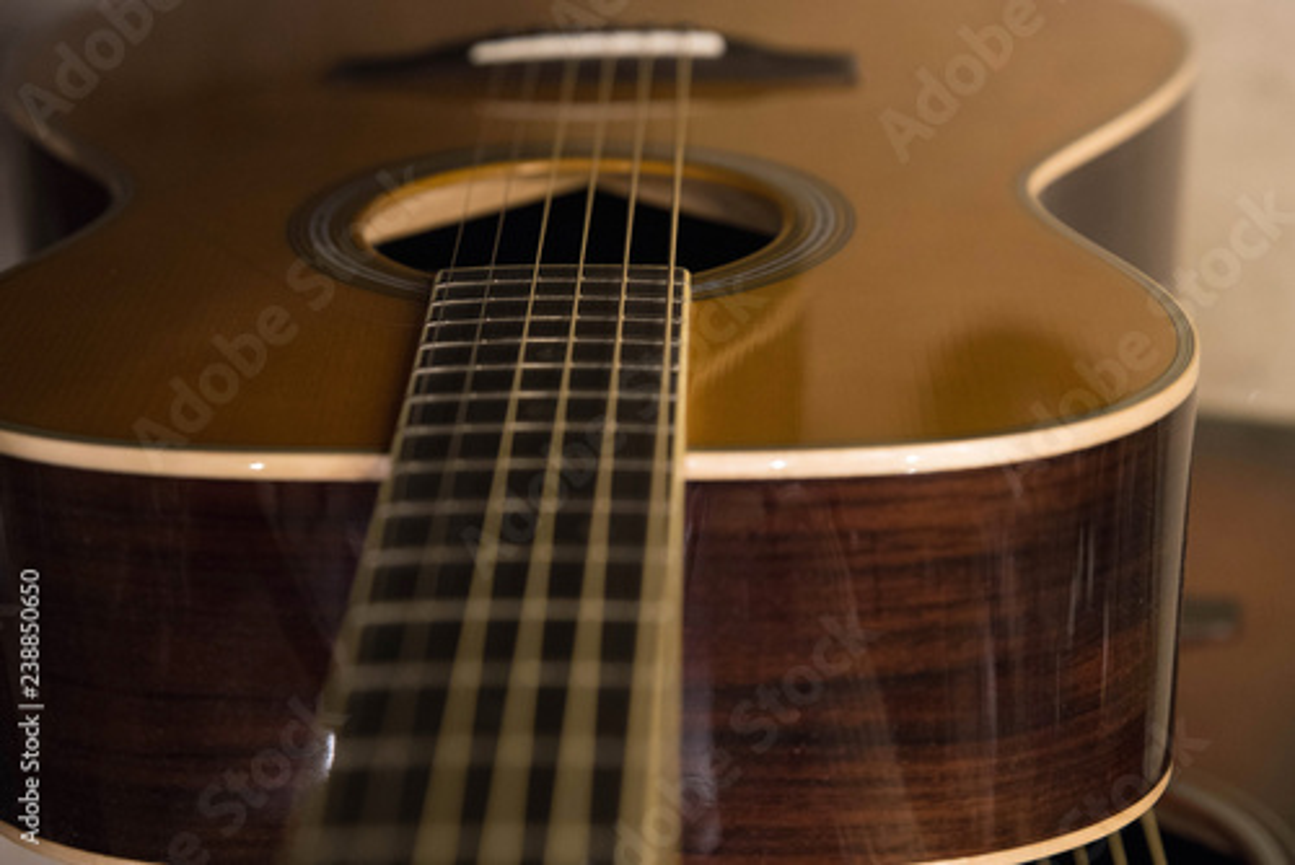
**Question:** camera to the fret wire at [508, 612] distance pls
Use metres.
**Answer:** 0.380 metres or so.

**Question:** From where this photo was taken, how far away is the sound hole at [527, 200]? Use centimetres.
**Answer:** I'd say 57.1 centimetres.

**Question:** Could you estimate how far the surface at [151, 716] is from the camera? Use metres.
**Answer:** I'd say 0.445 metres.

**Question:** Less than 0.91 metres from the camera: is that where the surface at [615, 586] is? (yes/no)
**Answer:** Yes

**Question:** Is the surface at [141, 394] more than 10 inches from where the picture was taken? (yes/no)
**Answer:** Yes

